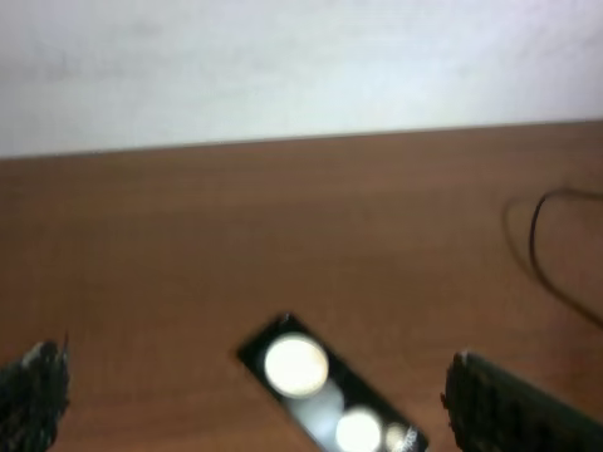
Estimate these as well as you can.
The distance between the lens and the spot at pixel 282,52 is 53.1 cm.
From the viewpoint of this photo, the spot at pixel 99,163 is 55.9 cm away.
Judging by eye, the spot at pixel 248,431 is 32.0 cm from the camera.
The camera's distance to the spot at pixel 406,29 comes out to 54.1 cm.
